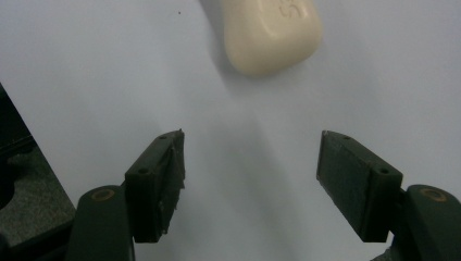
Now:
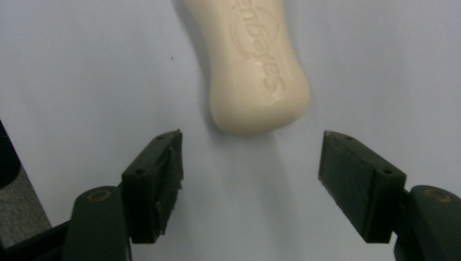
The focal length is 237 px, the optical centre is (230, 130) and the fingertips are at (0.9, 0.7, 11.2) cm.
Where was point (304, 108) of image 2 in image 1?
[319, 41]
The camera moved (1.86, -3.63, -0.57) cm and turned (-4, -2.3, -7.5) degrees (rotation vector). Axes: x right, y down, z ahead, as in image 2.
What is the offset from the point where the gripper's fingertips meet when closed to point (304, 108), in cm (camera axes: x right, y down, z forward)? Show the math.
Match in image 1: (319, 41)
Lens distortion: small
Corrected for the turn = (319, 41) rotated by (4, 2.3, 7.5) degrees = (345, 34)
Disparity in y = 34 - 108 = -74 px
Pixels from centre = 34 - 130 = -96 px
Depth = (focal length · move down - pixels from centre · move ahead) / disparity = (237 · (-3.63) - (-96) · (-0.57)) / (-74) = (-860.31 - 54.72) / (-74) = -915.03 / (-74) = 12.4 cm
Right of the camera = (x - centre x) · depth / focal length = (304 - 230) · 12.4 / 237 = 3.9 cm
Down from the camera = (y - centre y) · depth / focal length = (108 - 130) · 12.4 / 237 = -1.2 cm
Offset = (right, down, depth) - fingertips = (3.9, -1.2, 12.4) - (0.9, 0.7, 11.2) = (3.0, -1.9, 1.2) cm
Between the fingers? no
